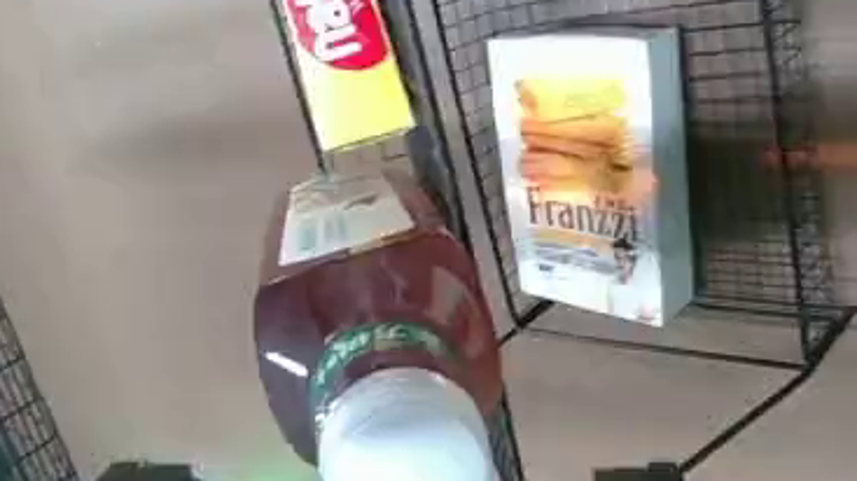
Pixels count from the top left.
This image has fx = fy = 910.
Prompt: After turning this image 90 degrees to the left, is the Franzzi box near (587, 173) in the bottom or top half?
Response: Top.

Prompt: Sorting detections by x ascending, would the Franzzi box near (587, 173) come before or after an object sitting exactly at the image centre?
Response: After.

